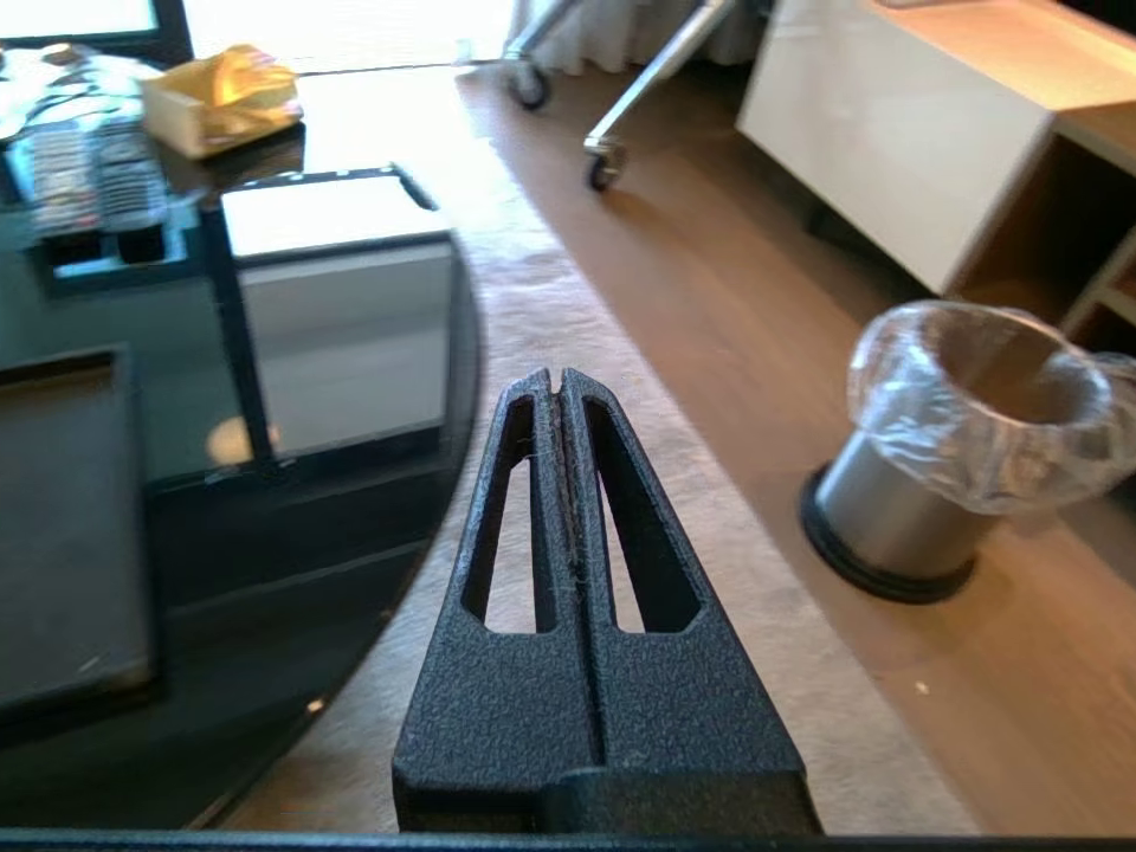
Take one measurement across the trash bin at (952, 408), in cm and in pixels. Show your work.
True span ~ 26.5 cm
Endpoints: (887, 312), (1022, 511)
Span in the image = sqrt((1022 - 887)**2 + (511 - 312)**2) = 240 px
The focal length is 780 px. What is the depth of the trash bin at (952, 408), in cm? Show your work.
Distance from the camera = focal length * true span / span in the image = 780 * 26.5 / 240 = 86.1 cm
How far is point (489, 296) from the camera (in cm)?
134.6
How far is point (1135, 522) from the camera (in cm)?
107.7
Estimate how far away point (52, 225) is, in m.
0.64
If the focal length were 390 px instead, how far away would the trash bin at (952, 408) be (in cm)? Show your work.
Distance from the camera = focal length * true span / span in the image = 390 * 26.5 / 240 = 43.1 cm
